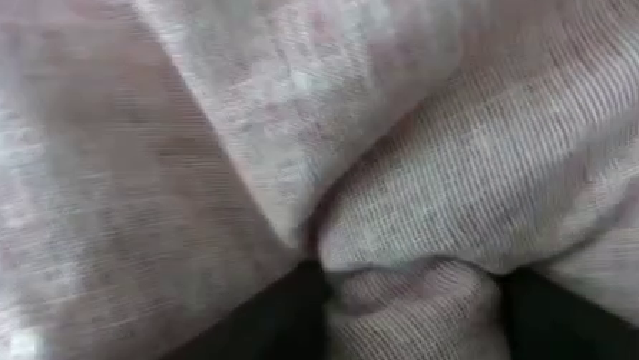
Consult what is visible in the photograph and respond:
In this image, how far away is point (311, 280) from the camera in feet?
0.303

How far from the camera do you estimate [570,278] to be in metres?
0.085

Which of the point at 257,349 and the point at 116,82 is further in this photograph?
the point at 116,82

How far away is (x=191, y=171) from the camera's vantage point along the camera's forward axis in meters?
0.095

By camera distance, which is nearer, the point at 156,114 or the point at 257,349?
the point at 257,349

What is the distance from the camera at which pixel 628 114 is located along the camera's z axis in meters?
0.079

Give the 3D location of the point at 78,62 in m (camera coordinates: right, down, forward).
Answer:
(-0.046, -0.022, 0.096)

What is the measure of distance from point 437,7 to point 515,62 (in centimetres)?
1.8

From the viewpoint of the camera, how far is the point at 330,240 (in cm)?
8.8

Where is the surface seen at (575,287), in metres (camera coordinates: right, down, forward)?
(0.050, 0.021, 0.084)

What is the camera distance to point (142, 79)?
9.6cm

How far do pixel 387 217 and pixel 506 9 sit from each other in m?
0.043

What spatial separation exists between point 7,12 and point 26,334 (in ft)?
0.196

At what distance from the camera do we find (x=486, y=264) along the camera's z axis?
0.084m

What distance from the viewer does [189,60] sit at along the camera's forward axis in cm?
9.0

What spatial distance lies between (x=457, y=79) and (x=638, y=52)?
3.2cm

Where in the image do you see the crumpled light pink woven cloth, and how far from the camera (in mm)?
(483, 138), 81 mm
